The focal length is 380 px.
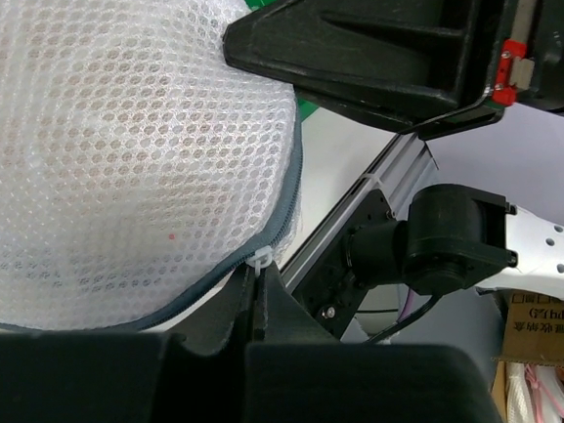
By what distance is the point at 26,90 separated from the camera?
4.15 inches

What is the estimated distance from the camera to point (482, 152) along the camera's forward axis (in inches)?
22.74

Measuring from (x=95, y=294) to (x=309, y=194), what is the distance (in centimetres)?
29.8

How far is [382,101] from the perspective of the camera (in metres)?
0.136

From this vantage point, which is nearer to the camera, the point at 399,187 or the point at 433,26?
the point at 433,26

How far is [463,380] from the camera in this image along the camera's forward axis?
0.031m

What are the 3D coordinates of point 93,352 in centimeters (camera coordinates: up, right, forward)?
(-1.2, -1.6, 3.2)

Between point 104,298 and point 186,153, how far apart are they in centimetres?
5.3

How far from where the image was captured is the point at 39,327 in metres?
0.120

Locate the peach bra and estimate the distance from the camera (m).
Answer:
(140, 110), 0.112 m

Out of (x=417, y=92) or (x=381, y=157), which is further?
(x=381, y=157)

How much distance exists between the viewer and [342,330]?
0.372 m

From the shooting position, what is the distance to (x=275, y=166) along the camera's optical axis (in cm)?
12.5

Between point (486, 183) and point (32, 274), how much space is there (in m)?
0.629

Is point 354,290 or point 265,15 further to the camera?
point 354,290

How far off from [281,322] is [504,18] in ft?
0.366

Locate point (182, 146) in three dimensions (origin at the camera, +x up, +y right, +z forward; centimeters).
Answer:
(2.0, -3.0, 11.6)

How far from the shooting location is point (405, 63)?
13.3cm
